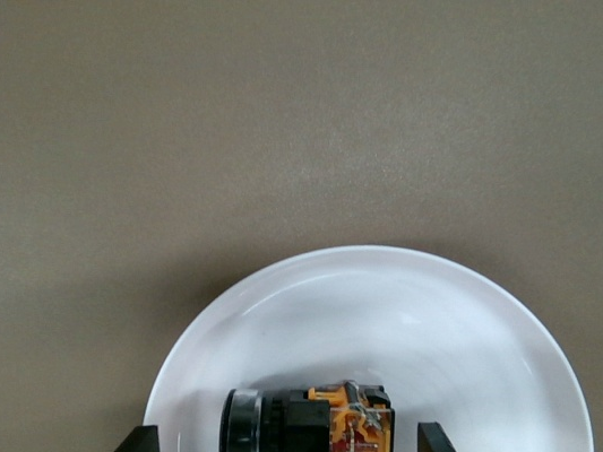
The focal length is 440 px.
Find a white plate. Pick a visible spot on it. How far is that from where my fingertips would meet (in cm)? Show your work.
Where the fingertips would meet: at (288, 432), depth ≈ 16.4 cm
White plate: at (401, 319), depth ≈ 18.7 cm
Forward = object depth - fingertip depth = 18.7 - 16.4 = 2.3 cm
Right of the fingertips ≈ 4.7 cm
Down from the fingertips ≈ -4.0 cm
Straight-line distance = √(forward² + right² + down²) = √(2.3² + 4.7² + (-4.0)²) = 6.6 cm
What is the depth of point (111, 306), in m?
0.193
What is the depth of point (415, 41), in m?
0.179
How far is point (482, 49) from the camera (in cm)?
17.9
